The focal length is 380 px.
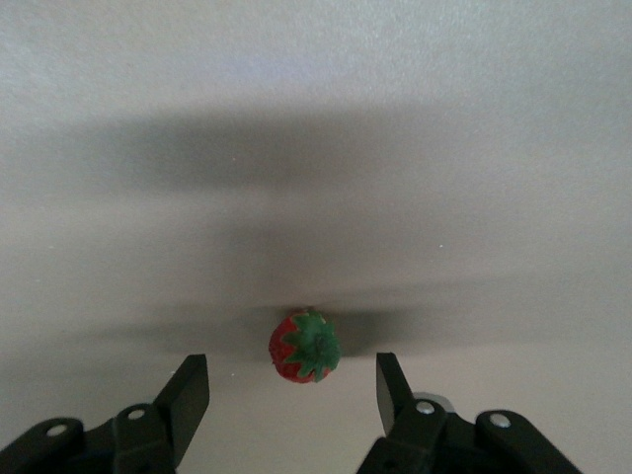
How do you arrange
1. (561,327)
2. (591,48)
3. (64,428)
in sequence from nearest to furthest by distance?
(64,428) < (591,48) < (561,327)

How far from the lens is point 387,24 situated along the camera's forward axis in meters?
0.130

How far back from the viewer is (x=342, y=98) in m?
0.140

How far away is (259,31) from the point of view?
0.133 meters

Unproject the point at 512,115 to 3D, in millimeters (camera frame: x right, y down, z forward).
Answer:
(71, -45, 139)

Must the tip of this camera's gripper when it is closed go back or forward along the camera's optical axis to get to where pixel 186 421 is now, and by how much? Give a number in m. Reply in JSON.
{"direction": "back", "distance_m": 0.036}

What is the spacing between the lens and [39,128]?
149 millimetres

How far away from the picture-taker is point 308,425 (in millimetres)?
199

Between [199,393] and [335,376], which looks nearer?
[199,393]

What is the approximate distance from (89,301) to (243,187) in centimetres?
9.5

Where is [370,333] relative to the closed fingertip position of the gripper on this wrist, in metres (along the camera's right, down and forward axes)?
(0.035, -0.016, 0.013)

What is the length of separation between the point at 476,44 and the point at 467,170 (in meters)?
0.044

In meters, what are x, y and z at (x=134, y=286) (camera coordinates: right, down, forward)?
(-0.084, 0.022, 0.173)

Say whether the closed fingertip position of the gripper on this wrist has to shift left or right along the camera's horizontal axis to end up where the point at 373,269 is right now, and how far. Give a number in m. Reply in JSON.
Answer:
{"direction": "right", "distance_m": 0.034}

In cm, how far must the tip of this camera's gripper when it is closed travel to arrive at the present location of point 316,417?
4.7

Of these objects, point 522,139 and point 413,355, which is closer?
point 522,139

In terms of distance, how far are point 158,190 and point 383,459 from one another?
12.7 cm

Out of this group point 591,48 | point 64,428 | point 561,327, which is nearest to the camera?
point 64,428

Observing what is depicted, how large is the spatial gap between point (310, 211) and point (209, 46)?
2.79 inches

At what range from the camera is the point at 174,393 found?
127mm

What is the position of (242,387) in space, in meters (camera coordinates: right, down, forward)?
(-0.038, 0.075, 0.192)

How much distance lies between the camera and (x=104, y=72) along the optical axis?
0.140m

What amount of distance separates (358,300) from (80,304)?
5.14 inches

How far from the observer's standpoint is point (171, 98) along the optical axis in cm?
14.3

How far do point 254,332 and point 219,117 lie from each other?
0.097 meters

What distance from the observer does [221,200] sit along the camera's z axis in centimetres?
15.6
